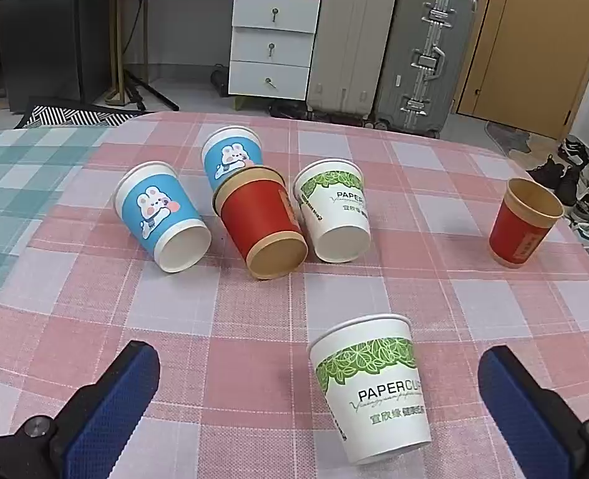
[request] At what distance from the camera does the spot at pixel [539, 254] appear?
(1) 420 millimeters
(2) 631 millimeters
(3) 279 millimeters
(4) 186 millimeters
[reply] (1) 420 millimeters
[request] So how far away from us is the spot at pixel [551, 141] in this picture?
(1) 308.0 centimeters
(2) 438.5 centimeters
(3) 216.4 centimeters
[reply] (3) 216.4 centimeters
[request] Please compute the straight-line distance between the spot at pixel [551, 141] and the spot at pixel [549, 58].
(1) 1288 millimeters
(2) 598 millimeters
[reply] (2) 598 millimeters
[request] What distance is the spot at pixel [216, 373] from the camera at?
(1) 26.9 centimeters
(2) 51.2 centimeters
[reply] (1) 26.9 centimeters
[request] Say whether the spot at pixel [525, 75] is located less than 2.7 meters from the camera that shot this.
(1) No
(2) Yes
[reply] (2) Yes
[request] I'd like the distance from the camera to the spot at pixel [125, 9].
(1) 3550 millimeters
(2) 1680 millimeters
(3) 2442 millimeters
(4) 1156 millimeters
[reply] (2) 1680 millimeters
